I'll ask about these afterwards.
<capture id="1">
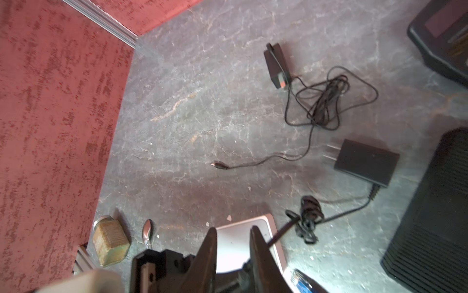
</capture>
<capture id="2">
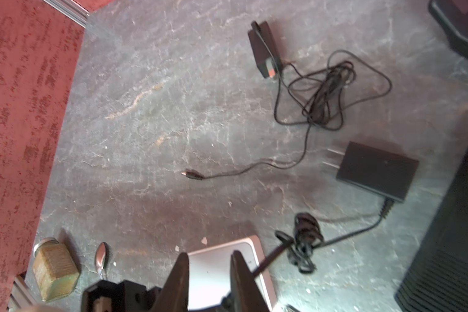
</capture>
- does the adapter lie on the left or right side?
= right
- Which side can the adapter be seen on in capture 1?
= right
